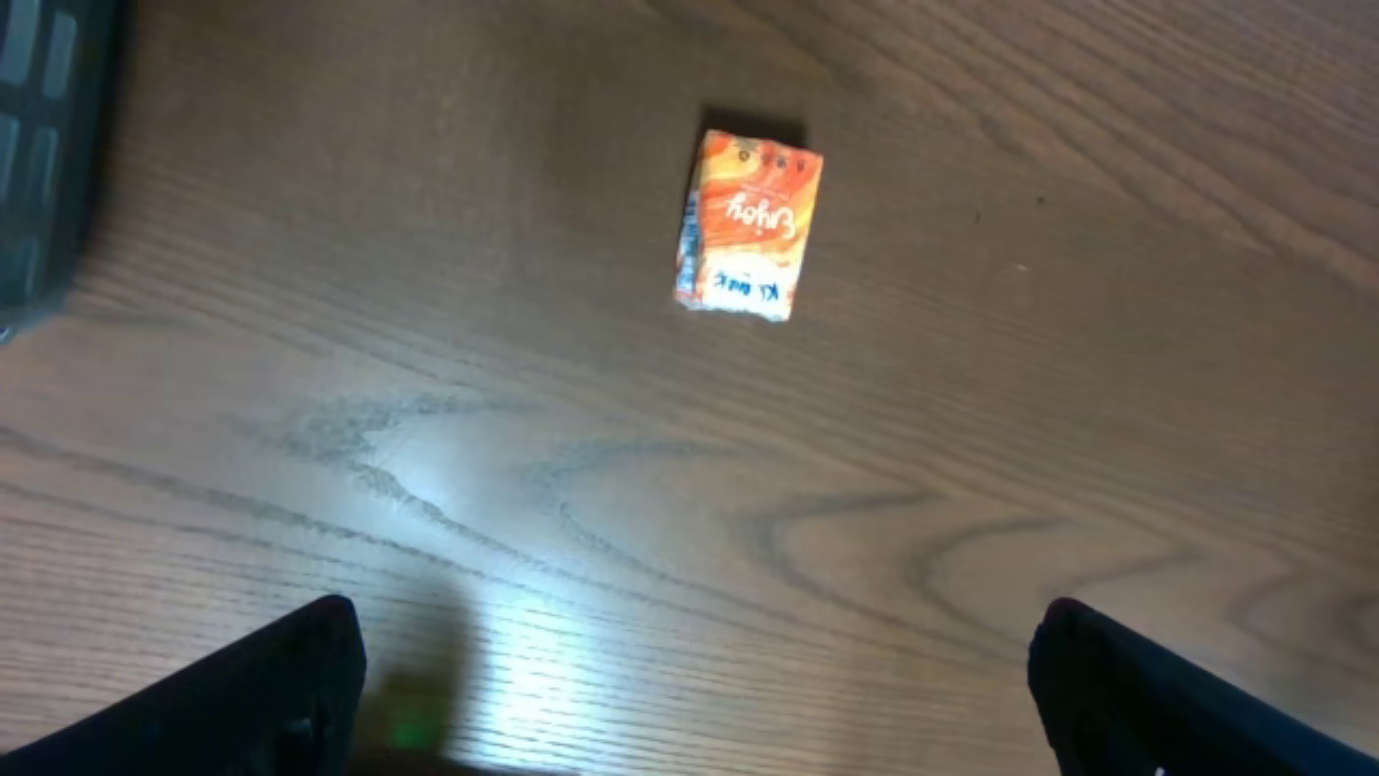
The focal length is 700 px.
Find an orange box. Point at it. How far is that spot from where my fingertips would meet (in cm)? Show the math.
Where the fingertips would meet: at (687, 637), depth ≈ 9.5 cm
Orange box: at (755, 190), depth ≈ 29.7 cm
Forward = object depth − fingertip depth = 29.7 − 9.5 = 20.2 cm
Right of the fingertips ≈ 2.7 cm
Down from the fingertips ≈ -11.8 cm
Total distance = √(forward² + right² + down²) = √(20.2² + 2.7² + (-11.8)²) = 23.5 cm
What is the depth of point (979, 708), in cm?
41.0
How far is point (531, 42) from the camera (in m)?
0.300
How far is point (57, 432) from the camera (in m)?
0.285
